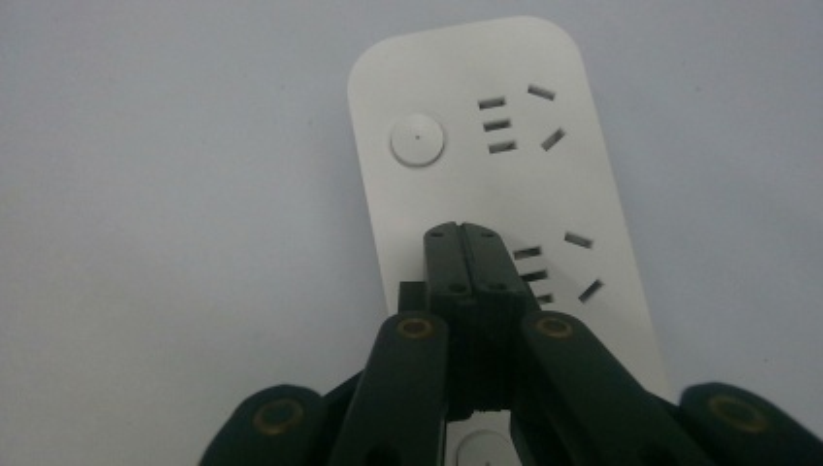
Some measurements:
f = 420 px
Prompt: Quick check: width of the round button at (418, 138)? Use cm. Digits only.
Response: 1.4

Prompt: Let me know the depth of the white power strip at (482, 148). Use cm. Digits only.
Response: 11.2

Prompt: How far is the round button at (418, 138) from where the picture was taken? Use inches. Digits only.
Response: 4.4

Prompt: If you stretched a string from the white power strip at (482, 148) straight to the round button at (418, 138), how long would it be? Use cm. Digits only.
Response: 1.7

